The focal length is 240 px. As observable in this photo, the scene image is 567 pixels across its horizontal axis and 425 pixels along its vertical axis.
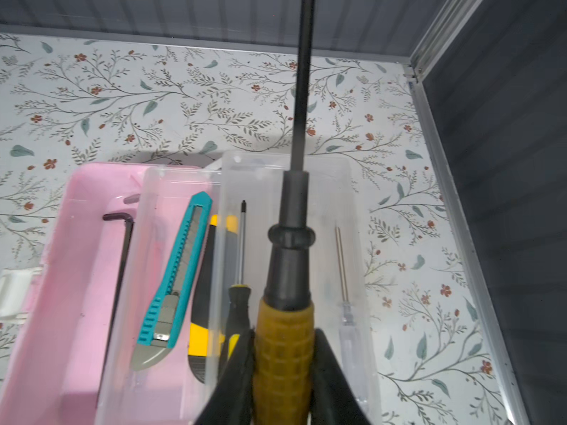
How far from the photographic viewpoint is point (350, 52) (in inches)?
20.25

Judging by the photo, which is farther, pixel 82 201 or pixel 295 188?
pixel 82 201

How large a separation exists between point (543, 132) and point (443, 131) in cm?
18.1

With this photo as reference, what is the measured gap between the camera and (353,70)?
471 mm

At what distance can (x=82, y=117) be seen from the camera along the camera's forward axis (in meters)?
0.37

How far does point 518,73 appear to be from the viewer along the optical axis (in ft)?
1.13

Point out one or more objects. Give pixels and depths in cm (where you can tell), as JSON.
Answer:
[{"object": "yellow-handled screwdriver", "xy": [289, 257], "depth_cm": 7.7}, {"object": "open pink box", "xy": [66, 294], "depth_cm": 25.7}, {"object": "clear tray", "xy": [326, 192]}, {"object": "tabletop", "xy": [176, 110], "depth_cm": 39.2}]

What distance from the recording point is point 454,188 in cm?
45.8

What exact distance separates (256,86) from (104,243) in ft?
1.09

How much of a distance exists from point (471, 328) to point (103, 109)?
2.052 feet

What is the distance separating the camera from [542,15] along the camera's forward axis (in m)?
0.32

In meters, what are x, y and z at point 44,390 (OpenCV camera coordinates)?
(-0.230, 0.161, 0.233)

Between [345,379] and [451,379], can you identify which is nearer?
[345,379]

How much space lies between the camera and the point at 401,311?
32.9 centimetres

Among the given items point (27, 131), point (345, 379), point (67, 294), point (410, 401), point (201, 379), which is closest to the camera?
point (345, 379)

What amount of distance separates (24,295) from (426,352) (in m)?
0.46

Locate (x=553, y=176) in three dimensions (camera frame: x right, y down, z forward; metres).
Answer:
(0.351, -0.044, 0.308)

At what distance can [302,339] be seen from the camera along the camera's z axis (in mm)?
76
